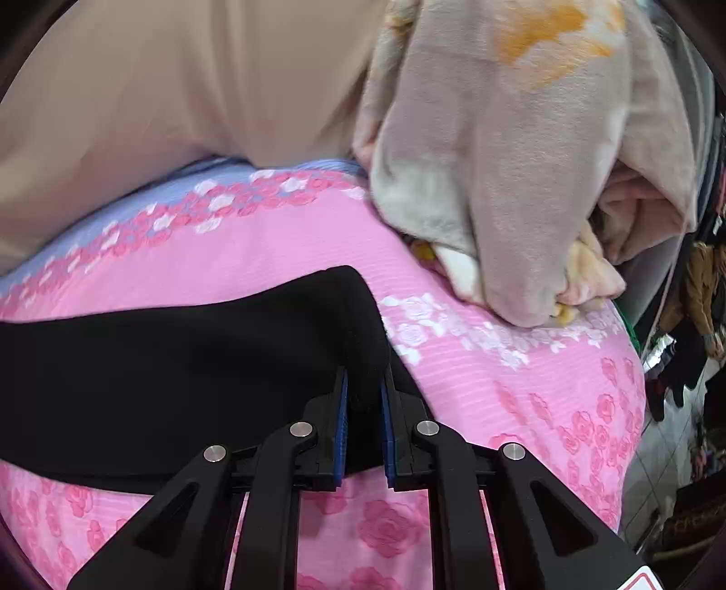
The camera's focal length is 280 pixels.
Is it the case that the surface at (279, 518) is closer to the camera than the surface at (449, 248)? Reply YES or NO.
YES

how far is it the surface at (414, 471) to the surface at (488, 213)
Tell me briefly.
0.237 m or so.

Estimate the camera's range to the surface at (414, 471). Tell me briefly.
Roughly 0.066 m from the viewpoint.

From the camera's point of view, which is nearer: the surface at (437, 410) or the surface at (488, 213)? Tell me briefly.
Going with the surface at (437, 410).

For the log: distance between the surface at (144, 270) and the surface at (494, 371)? Tell me briefly.
~0.348 m

What is the depth value of the surface at (144, 270)? Tell me briefly.
The depth is 0.224 m.

